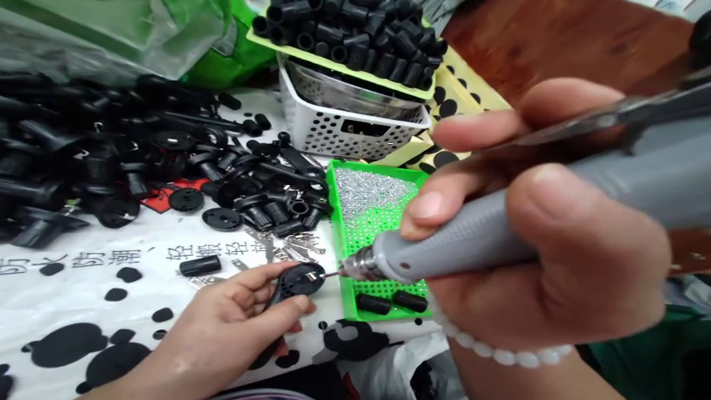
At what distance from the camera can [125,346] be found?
149 millimetres

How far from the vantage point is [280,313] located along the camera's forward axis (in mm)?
150

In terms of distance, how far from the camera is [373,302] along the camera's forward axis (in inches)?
8.34

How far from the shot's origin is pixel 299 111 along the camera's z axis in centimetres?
29.6

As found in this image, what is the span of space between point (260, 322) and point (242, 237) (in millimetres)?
128

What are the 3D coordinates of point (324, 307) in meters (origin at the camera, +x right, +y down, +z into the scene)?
(-0.030, 0.134, 0.221)

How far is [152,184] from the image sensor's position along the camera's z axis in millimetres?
252

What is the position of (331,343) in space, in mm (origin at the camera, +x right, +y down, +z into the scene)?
(-21, 165, 199)

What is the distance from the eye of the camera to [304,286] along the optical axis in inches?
7.32

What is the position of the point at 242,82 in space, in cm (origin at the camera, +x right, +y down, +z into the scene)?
(-19.0, -25.6, 43.3)

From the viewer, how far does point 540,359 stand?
97 mm

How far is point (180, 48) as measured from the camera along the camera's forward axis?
0.292 metres

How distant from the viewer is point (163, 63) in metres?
0.290
